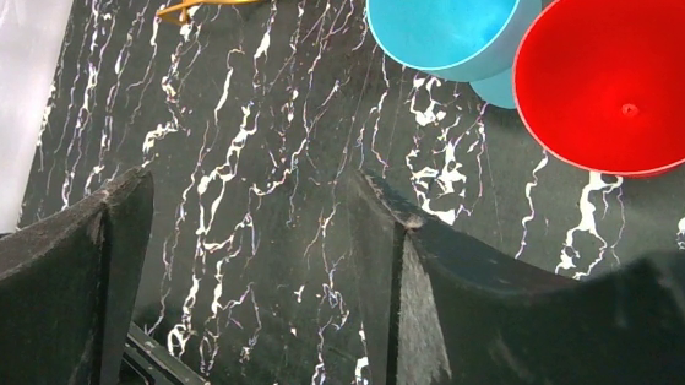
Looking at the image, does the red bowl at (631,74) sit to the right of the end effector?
yes
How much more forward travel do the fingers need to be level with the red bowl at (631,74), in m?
0.117 m along the approach axis.
